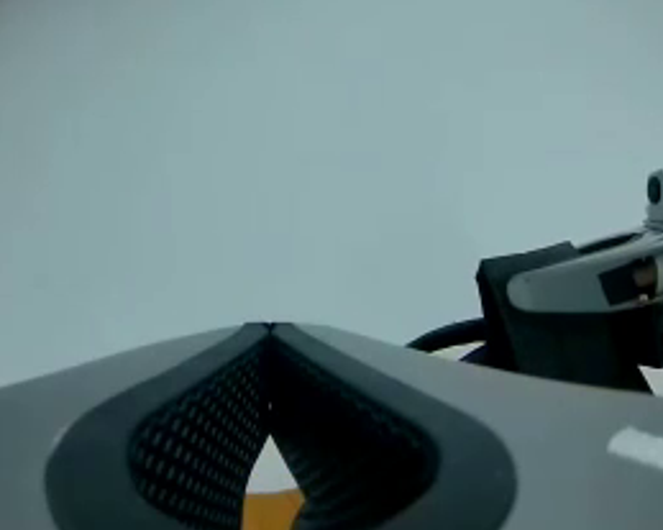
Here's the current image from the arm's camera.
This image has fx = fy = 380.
In this image, is the surface at (221, 124) over 1000 mm away from the camera?
Nope

What's the camera's distance to the surface at (492, 208)? Give it in mm. Roughly is fine. Digits only.
802

distance camera the surface at (213, 272)
Give it in mm. Roughly is fine. Digits only.
777

